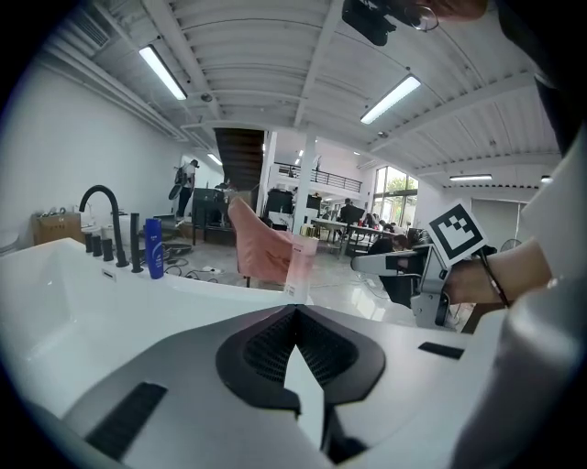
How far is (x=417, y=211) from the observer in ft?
15.682

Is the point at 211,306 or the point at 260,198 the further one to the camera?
the point at 260,198

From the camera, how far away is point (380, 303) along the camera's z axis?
1.378m

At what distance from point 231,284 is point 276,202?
7.067 feet

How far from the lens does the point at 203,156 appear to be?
4272 millimetres

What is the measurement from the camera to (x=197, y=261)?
1.686m

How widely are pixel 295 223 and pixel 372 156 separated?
2.705 meters

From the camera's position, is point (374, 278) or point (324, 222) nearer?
point (374, 278)

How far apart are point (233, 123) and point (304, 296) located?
3.688 meters

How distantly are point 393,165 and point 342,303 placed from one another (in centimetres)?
399.5

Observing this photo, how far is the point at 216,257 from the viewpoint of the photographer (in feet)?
6.479

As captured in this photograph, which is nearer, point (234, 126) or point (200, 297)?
point (200, 297)

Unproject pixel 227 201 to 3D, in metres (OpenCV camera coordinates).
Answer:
(-1.396, -0.717, 2.732)

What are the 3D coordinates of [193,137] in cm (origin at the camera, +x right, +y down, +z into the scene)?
(-276.9, -270.1, 287.9)

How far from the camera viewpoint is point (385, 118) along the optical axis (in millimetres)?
1900

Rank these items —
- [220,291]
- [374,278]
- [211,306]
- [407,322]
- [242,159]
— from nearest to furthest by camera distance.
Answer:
[211,306] < [220,291] < [407,322] < [374,278] < [242,159]

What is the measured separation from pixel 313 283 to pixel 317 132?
10.355 ft

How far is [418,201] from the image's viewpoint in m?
4.736

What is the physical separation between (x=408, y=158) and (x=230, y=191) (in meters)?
4.788

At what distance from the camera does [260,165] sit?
386.6 centimetres

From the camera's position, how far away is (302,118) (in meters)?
2.525

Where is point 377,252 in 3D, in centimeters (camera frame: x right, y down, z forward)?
(163.0, 34.5, 245.1)

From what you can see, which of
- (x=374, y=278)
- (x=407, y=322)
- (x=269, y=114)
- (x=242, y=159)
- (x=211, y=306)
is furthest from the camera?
(x=242, y=159)
